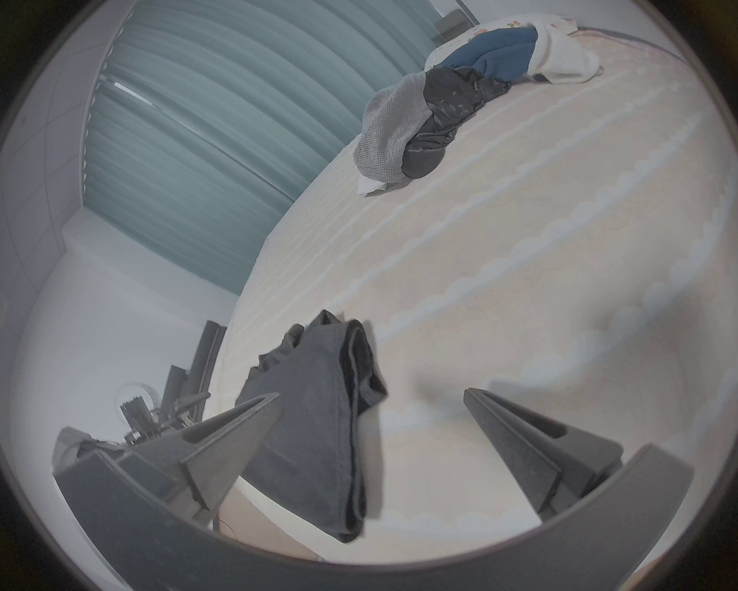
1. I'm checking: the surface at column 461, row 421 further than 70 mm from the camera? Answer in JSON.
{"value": true}
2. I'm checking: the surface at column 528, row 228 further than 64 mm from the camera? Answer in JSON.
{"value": true}
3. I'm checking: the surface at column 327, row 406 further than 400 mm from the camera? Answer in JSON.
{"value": false}
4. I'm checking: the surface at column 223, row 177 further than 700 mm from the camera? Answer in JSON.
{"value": true}
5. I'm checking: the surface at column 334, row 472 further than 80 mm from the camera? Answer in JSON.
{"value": true}
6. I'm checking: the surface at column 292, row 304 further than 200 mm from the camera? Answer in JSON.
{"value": true}
